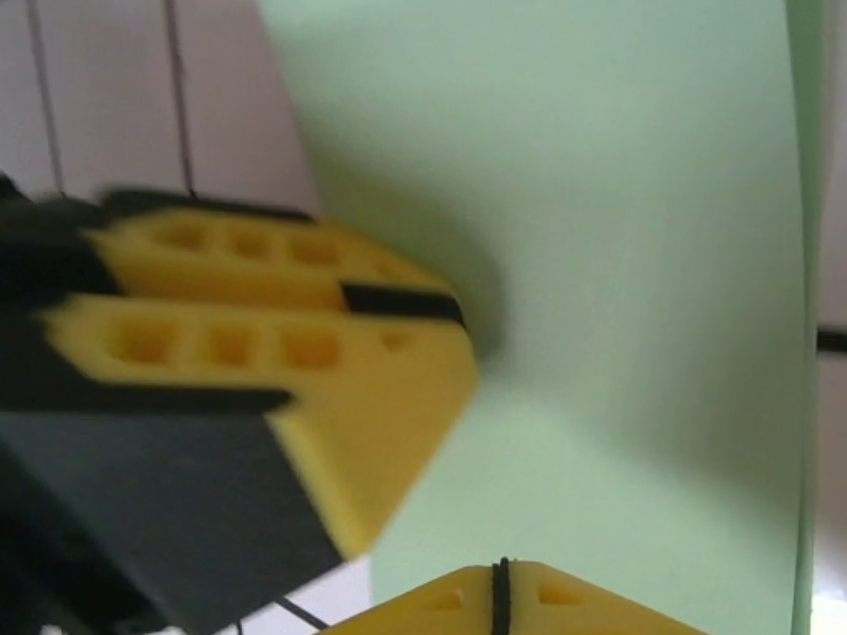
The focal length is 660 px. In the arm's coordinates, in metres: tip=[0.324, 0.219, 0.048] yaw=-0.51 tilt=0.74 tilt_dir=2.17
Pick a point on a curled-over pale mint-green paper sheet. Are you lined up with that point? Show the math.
Curled-over pale mint-green paper sheet: at (561, 127)
Where the gripper would land if lowered straight down: (620, 524)
Gap right in the image ≈ -0.010 m
Gap up in the image ≈ 0.070 m
Image right, in the arm's axes = (cos(yaw), sin(yaw)) = (cos(-0.51), sin(-0.51)) = (0.873, -0.488)
Image up, in the arm's axes = (-sin(yaw), cos(yaw)) = (0.488, 0.873)
Move = gap right × image right + gap up × image up = -0.010 × (0.873, -0.488) + 0.070 × (0.488, 0.873) = (0.025, 0.066) m
Goal = tip + move = (0.324, 0.219) + (0.025, 0.066) = (0.349, 0.285) m
Distance to move = √(0.025² + 0.066²) = 0.071 m
Lined up (within 0.02 m)? 0.071 ≥ 0.02, so no
